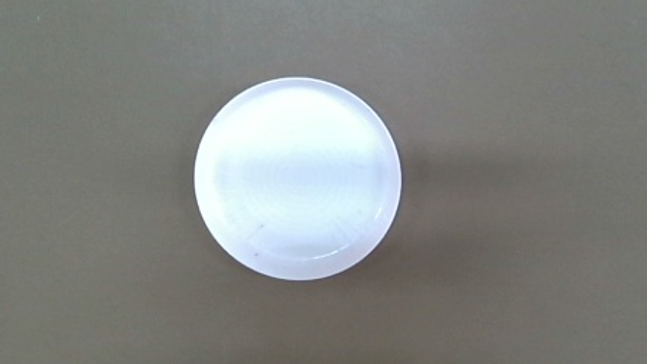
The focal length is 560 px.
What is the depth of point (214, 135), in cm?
49.5
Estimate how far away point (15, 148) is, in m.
0.51
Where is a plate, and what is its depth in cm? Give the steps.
Pixel: (296, 176)
Endpoints: (194, 179), (400, 179)
Apparent size = 400 − 194 = 206 px
Physical size ≈ 18.5 cm
Distance from the camera = focal length × physical size / apparent size = 560 × 18.5 / 206 = 50.3 cm
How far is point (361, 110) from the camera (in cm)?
49.7
